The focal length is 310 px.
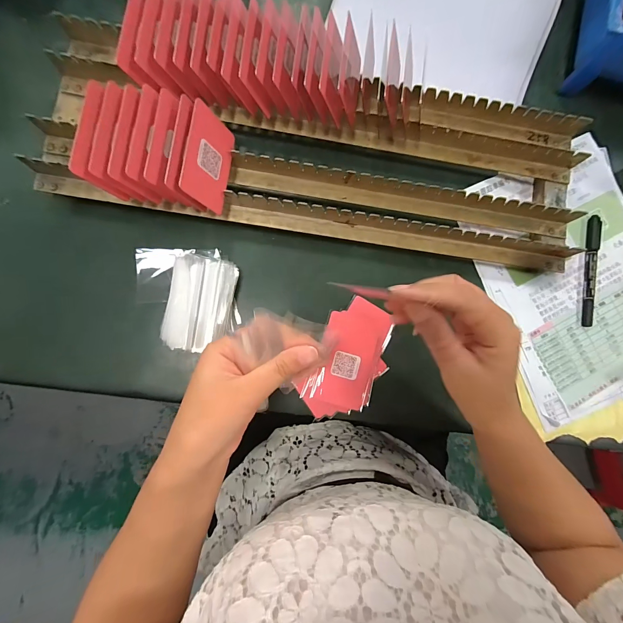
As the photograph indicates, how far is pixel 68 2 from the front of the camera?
37.6 centimetres

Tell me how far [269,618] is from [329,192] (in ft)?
1.16

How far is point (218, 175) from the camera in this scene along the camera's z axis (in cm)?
31.6

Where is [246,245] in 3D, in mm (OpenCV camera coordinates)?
(-72, -73, 356)

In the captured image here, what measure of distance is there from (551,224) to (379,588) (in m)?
0.40

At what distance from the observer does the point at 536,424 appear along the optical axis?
1.172 feet

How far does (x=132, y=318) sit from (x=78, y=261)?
0.276 feet

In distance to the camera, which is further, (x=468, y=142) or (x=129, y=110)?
(x=468, y=142)

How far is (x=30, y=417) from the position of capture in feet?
3.31

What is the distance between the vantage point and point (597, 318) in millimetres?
374

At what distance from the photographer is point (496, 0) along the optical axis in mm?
398

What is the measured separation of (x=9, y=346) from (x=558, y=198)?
63.0 centimetres

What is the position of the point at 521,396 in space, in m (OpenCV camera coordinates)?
(0.248, 0.100, 0.360)

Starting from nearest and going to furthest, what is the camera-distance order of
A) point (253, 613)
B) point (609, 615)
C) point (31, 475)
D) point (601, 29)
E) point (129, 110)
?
point (253, 613)
point (609, 615)
point (129, 110)
point (601, 29)
point (31, 475)

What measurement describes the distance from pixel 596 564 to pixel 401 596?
0.723 ft

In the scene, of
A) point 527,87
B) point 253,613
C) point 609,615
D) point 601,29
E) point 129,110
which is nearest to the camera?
point 253,613

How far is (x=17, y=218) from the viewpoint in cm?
34.7

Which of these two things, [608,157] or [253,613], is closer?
[253,613]

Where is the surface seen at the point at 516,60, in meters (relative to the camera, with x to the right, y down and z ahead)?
(0.254, -0.311, 0.391)

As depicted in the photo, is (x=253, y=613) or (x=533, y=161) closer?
(x=253, y=613)

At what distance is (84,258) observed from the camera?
349mm

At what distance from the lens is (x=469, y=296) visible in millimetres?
203

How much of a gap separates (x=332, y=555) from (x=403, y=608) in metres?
0.05
